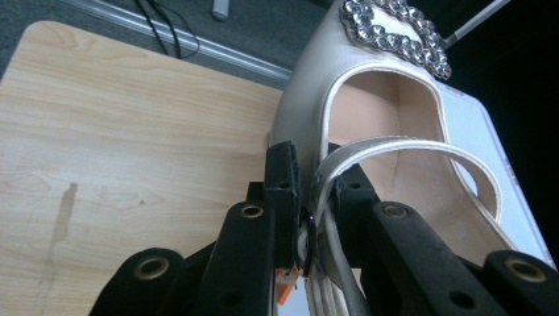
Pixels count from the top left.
What's the distance to the point at (392,83) from the camera position, in m? -> 0.171
Measure how far the point at (139,241) and the point at (36,287) are from each other. (Unit: m) -> 0.080
Is the camera more than 2 metres away from the point at (135,44)? -> nope
Distance of the point at (231,67) from the lens, in m? -> 1.205
Tell me the distance from the viewpoint to the point at (36,287). (Unit: m) -> 0.231
Depth to the point at (464,116), please. (Unit: m) -> 0.344
Can you tell how far the point at (139,241) is from the camera, in m? -> 0.278
